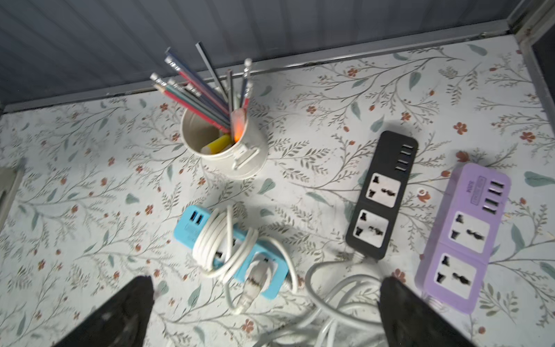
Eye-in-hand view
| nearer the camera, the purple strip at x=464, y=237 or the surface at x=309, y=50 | The purple strip at x=464, y=237. |
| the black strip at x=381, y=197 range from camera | 31 cm. |
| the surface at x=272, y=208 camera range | 37 cm. |
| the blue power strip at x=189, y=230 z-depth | 31 cm. |
